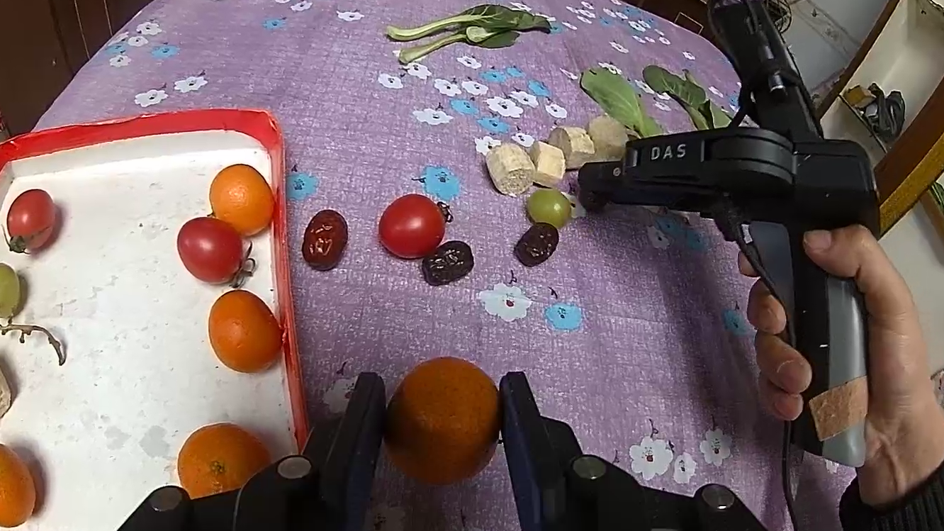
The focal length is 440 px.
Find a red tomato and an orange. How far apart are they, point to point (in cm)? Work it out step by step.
Red tomato: at (412, 226), depth ≈ 20.9 cm
Orange: at (440, 430), depth ≈ 10.3 cm
Offset in the image plane ≈ 6.3 cm
Depth offset = 20.9 − 10.3 = 10.6 cm
Straight-line distance = √(offset in the image plane² + depth offset²) = √(6.3² + 10.6²) = 12.3 cm
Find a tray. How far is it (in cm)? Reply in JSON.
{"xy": [105, 421], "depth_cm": 13.9}
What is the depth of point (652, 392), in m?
0.21
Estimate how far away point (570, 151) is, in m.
0.27
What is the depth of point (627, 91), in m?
0.36
